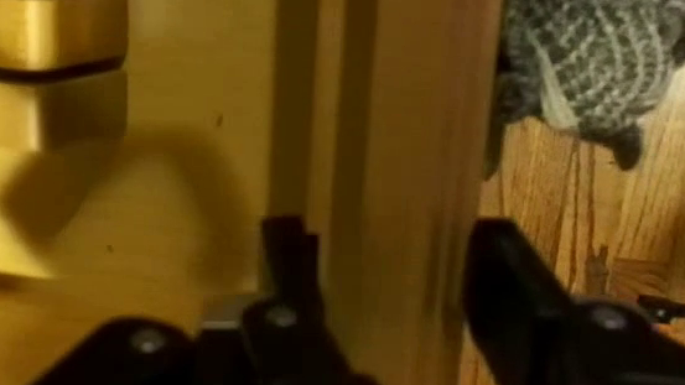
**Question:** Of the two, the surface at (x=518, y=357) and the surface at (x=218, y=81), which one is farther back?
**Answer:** The surface at (x=218, y=81)

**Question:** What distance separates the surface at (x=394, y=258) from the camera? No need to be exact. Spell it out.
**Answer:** Seventeen centimetres

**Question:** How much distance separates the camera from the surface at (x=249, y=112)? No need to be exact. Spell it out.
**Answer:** Twenty-six centimetres

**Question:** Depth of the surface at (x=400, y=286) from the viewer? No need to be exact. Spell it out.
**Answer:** Eighteen centimetres

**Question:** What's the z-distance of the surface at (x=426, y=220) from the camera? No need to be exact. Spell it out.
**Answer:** Seventeen centimetres

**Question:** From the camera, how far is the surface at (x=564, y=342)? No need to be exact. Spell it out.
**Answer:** Thirteen centimetres

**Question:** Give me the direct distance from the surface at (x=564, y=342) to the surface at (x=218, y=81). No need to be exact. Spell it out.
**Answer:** Sixteen centimetres

